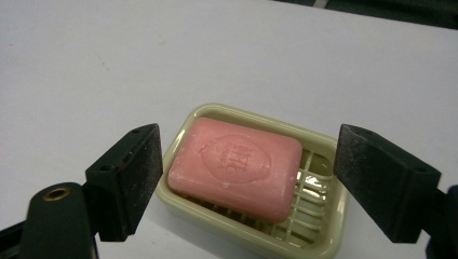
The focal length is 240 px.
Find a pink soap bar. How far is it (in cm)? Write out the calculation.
Position in the image: (234, 168)
Edges: (177, 153), (295, 183)
Apparent span = √((295 − 177)² + (183 − 153)²) = 122 px
Physical span ≈ 7.6 cm
Distance from the camera = focal length × physical span ÷ apparent span = 240 × 7.6 ÷ 122 = 15.0 cm
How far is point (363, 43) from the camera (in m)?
0.26
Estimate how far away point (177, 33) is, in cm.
29.1
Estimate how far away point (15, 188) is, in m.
0.20
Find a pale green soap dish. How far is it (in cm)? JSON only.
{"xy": [306, 237], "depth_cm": 14.4}
